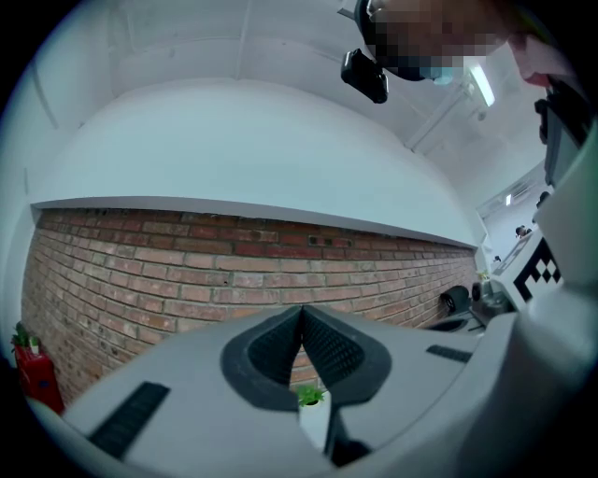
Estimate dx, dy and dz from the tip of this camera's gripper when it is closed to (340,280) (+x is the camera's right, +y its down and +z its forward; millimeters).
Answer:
(163, 128, 464)

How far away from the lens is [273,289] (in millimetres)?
483

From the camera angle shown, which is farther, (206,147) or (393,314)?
(393,314)

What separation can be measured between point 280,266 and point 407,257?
801 mm

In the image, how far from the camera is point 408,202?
2.569ft

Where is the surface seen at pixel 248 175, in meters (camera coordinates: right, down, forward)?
(-0.187, -0.223, 0.464)

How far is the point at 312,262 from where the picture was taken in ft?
1.86

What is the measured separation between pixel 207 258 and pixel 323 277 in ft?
1.47

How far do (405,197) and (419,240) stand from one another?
36.9 cm

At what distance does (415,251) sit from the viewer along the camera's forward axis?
819mm

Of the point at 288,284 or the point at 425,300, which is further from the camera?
the point at 425,300

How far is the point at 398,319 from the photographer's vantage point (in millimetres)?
581

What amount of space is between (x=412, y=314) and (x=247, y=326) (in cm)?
95.4

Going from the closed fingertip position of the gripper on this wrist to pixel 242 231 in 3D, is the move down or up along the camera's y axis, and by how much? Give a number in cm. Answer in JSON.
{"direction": "up", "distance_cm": 8.1}

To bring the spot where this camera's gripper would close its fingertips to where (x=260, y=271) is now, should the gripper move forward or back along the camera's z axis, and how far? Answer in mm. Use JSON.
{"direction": "forward", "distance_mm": 384}

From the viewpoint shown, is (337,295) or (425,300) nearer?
(337,295)

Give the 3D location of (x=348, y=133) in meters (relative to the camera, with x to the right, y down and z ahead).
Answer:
(0.376, -0.816, 0.912)

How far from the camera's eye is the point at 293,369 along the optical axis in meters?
0.39

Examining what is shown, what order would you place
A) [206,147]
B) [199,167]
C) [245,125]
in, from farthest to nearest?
[245,125] → [206,147] → [199,167]

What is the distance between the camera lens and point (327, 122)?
87.4 cm

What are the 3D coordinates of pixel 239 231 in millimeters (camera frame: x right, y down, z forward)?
(-236, -24, 524)

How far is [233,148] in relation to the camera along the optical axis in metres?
0.50

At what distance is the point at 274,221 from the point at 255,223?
0.08 metres

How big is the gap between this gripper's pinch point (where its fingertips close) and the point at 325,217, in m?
0.45

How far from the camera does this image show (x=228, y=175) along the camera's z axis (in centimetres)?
44.0

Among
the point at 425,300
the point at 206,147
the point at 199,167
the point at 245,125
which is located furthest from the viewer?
the point at 425,300

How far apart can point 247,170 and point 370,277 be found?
2.324ft
